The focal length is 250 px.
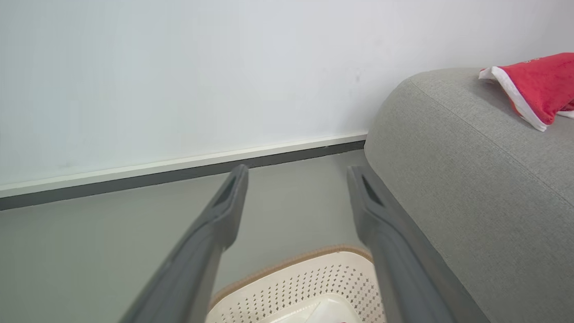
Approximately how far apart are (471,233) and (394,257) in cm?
42.4

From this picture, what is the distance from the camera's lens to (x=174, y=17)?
0.432 meters

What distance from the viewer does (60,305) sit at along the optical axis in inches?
16.90

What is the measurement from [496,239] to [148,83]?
2.161 feet

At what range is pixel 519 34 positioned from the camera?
0.711 m

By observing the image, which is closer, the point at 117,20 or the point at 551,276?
the point at 551,276

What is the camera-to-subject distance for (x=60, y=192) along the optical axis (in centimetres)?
56.2

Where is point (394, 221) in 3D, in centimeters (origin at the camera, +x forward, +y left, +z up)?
(8.2, -3.6, -2.0)

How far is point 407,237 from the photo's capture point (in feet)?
0.247

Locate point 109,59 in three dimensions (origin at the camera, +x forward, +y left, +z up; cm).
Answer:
(44.0, 31.3, 18.0)

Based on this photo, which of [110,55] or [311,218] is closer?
[110,55]

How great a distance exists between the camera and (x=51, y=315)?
0.417 m

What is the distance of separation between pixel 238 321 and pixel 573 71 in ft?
2.182

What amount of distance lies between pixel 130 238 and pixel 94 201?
144 mm

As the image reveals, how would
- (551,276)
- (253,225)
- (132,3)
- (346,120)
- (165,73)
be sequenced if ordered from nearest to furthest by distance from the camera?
(551,276) < (132,3) < (165,73) < (253,225) < (346,120)

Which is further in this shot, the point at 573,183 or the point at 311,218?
the point at 311,218

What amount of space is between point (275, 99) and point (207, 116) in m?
0.163

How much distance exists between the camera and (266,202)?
2.101 ft

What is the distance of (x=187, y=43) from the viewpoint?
1.525ft

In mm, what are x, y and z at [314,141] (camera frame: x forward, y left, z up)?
(715, -82, 59)

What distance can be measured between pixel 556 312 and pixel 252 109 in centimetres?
62.3

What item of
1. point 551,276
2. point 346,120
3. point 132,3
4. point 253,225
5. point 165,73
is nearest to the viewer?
point 551,276

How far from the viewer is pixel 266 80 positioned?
0.559 meters
